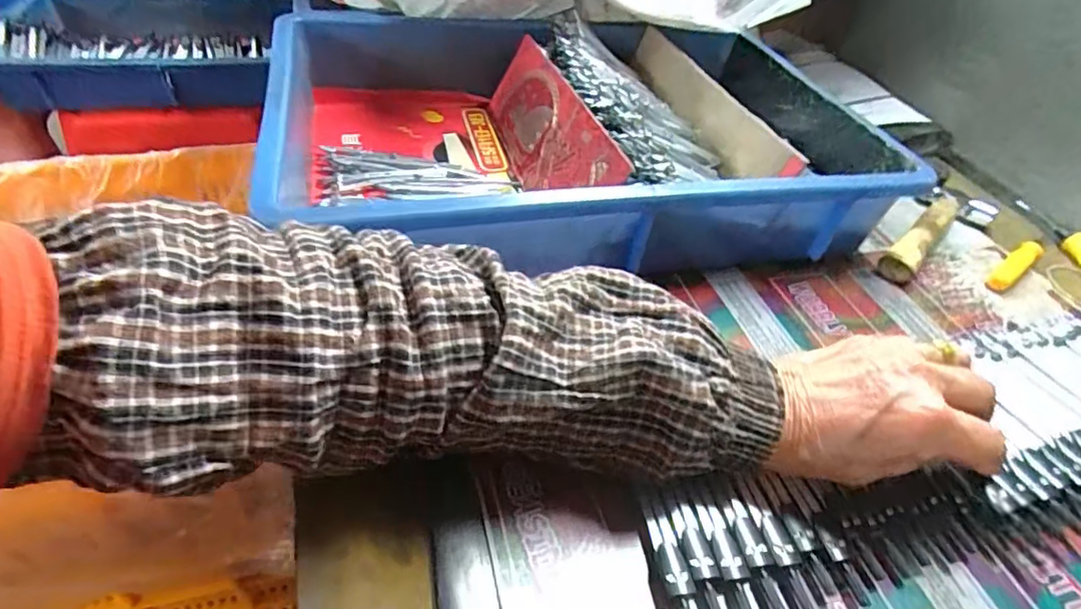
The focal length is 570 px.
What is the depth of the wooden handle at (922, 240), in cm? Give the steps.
Opposite edges: (957, 201), (884, 279)
True span ≈ 8.5 cm
Apparent span = √((957 - 884)² + (279 - 201)²) = 107 px
Distance from the camera = focal length · true span / apparent span = 570 · 8.5 / 107 = 45.3 cm
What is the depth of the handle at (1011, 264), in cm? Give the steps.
Opposite edges: (1039, 242), (990, 290)
True span ≈ 5.3 cm
Apparent span = √((1039 - 990)² + (290 - 242)²) = 69 px
Distance from the camera = focal length · true span / apparent span = 570 · 5.3 / 69 = 43.8 cm
